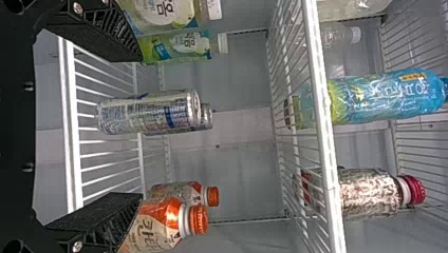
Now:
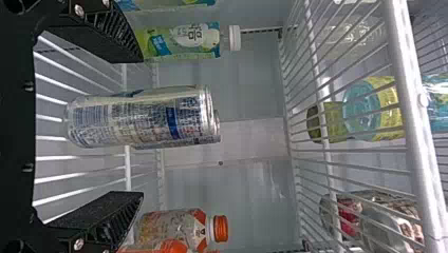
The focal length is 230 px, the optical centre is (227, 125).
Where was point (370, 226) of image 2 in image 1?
[313, 190]
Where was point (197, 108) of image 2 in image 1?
[185, 106]
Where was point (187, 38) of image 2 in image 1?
[183, 46]
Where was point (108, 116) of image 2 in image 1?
[125, 113]
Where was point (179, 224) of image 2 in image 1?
[180, 192]
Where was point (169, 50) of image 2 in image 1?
[169, 55]
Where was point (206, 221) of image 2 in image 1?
[201, 191]
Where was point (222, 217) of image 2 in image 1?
[214, 188]
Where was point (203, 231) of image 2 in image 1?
[198, 197]
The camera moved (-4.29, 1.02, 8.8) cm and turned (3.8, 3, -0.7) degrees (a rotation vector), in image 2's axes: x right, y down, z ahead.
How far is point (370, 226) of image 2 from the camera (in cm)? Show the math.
Match in image 1: (313, 190)
Lens distortion: small
Without the rotation = (313, 190) rotated by (-3.8, -3, 0.7) degrees = (300, 206)
Parallax in x = 300 − 370 = -70 px
Pixels from centre = 300 − 227 = 73 px
Depth = (focal length × move right − pixels from centre × move ahead) ÷ parallax = (230 × (-4.29) − 73 × 8.8) ÷ (-70) = (-986.7 − 642.4) ÷ (-70) = -1629.1 ÷ (-70) = 23.3 cm
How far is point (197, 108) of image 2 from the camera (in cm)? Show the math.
Match in image 1: (185, 106)
Lens distortion: small
Without the rotation = (185, 106) rotated by (-3.8, -3, 0.7) degrees = (173, 121)
Parallax in x = 173 − 197 = -24 px
Pixels from centre = 173 − 227 = -54 px
Depth = (focal length × move right − pixels from centre × move ahead) ÷ parallax = (230 × (-4.29) − (-54) × 8.8) ÷ (-24) = (-986.7 − (-475.2)) ÷ (-24) = -511.5 ÷ (-24) = 21.3 cm
